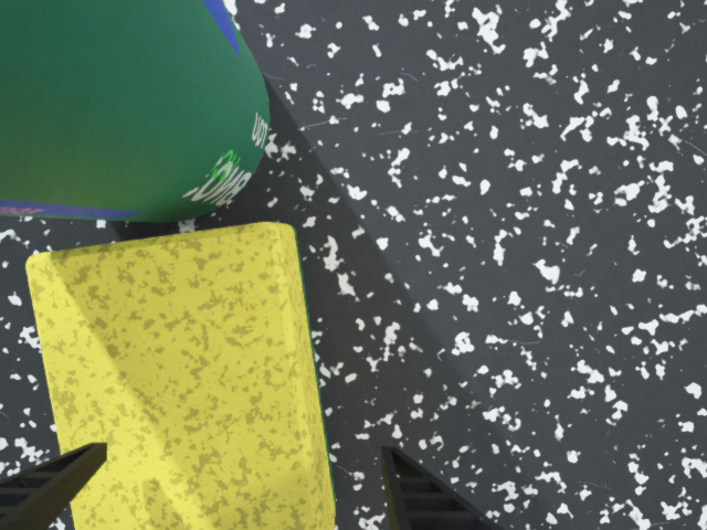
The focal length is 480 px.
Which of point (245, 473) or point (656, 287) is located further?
point (656, 287)

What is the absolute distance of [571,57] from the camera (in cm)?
15.2

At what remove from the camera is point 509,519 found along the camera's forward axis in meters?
0.163

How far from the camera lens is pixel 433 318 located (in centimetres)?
15.8

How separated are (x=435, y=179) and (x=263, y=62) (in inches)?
2.59

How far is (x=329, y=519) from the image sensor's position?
0.449ft

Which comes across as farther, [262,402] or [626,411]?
[626,411]

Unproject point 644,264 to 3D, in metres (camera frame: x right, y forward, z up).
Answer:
(0.095, 0.157, 0.000)

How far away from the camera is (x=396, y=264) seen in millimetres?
156

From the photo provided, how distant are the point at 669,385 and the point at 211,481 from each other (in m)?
0.146

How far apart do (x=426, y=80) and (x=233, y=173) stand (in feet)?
0.225

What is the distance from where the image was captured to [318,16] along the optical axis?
0.151 m

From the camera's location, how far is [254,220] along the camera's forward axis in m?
0.155

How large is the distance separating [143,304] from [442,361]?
0.093 m

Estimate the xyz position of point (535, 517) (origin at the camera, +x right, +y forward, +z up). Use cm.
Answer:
(6.1, 16.3, -8.5)

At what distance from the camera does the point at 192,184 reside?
11.1 centimetres
